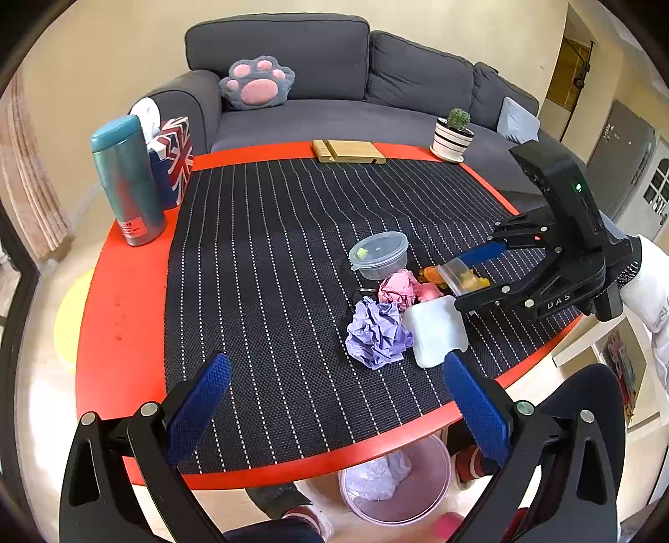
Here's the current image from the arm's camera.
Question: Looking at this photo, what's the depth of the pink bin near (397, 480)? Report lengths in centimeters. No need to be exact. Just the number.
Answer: 47

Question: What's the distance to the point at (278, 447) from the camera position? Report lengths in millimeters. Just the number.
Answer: 158

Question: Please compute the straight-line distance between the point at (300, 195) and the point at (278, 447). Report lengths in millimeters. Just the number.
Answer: 310

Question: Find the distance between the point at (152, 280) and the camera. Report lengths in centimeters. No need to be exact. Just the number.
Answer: 23

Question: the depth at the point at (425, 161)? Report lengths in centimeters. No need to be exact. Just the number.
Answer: 50

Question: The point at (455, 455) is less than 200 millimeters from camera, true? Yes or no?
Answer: no

